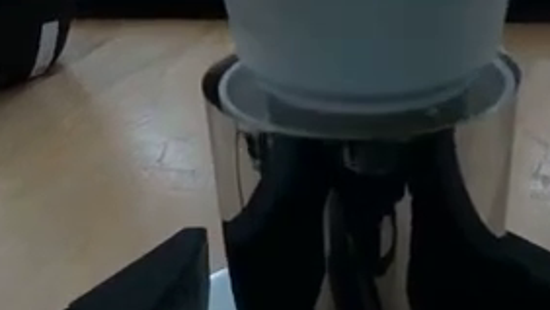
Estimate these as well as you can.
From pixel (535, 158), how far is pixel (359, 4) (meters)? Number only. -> 0.166
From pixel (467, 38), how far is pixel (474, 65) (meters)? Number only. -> 0.005
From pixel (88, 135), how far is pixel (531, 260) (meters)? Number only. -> 0.209
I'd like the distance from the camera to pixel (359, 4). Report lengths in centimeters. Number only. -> 6.7
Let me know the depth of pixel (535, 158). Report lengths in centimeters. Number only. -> 21.2
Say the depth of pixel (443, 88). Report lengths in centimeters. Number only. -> 7.5
